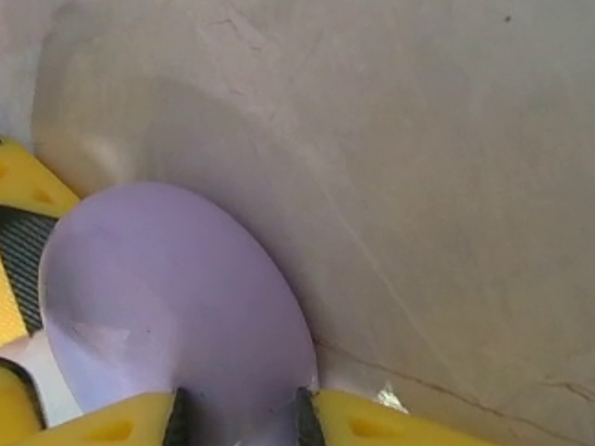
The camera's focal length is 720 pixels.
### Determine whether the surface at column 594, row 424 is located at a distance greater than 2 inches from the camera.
Yes.

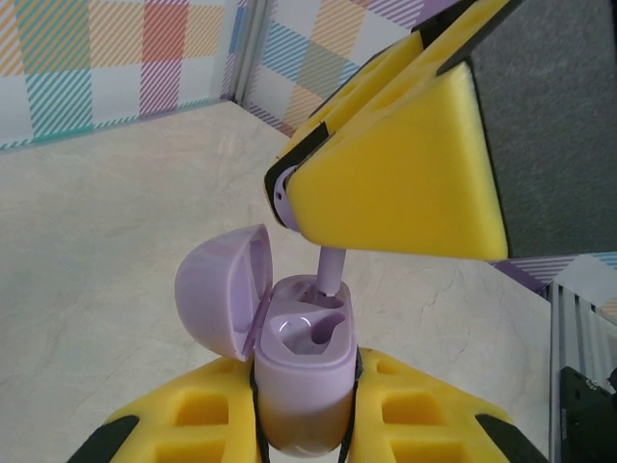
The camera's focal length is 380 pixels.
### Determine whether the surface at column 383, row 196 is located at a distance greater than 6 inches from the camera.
No.

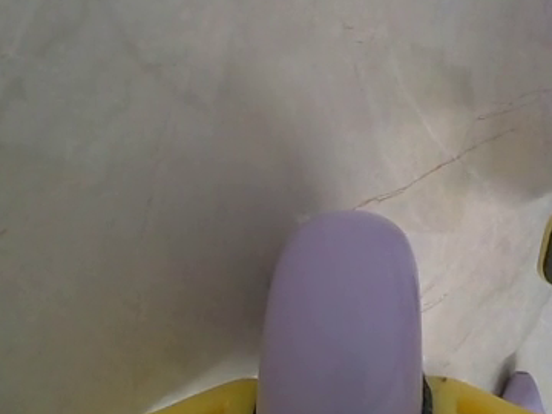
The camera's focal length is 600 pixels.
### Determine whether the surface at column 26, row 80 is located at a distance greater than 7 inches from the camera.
No.

